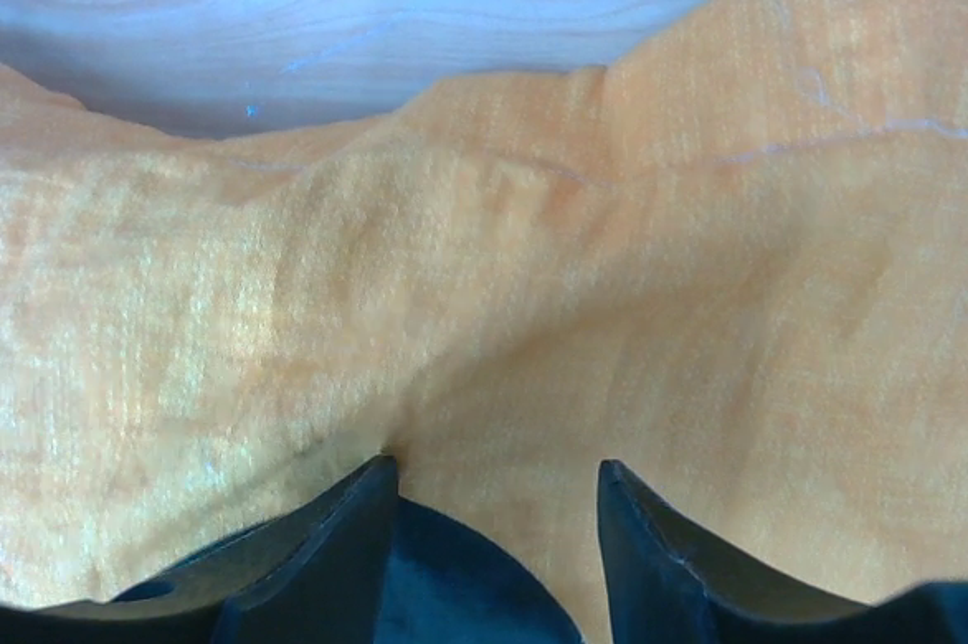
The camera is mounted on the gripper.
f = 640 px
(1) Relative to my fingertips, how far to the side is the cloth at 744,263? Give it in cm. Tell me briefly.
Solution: Close to 5.8 cm to the right.
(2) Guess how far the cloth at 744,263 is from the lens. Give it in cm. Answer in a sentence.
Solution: That's 15.0 cm.
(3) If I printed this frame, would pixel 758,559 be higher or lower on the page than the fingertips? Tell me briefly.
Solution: In the frame, pixel 758,559 appears lower than the fingertips.
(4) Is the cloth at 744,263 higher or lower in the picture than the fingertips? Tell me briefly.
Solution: The cloth at 744,263 is higher in the picture.
